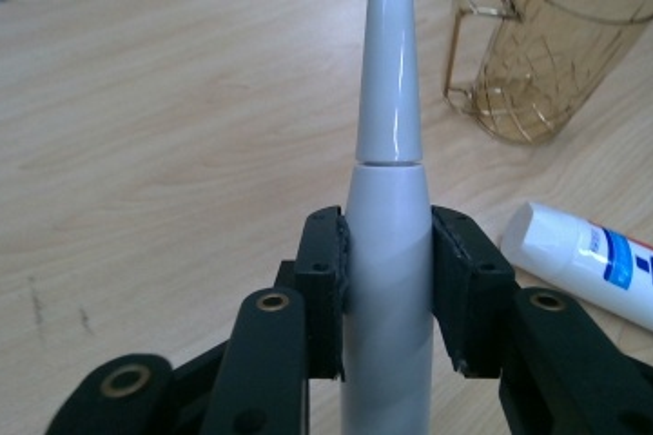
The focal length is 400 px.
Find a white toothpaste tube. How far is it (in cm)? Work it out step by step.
Position in the image: (632, 278)
Endpoints: (609, 310), (637, 241)
Apparent size = √((637 − 609)² + (310 − 241)²) = 74 px
Real size ≈ 4.0 cm
Depth = focal length × real size ÷ apparent size = 400 × 4.0 ÷ 74 = 21.6 cm
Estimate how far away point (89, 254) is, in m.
0.23
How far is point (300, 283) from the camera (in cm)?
7.5
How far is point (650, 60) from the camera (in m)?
0.33
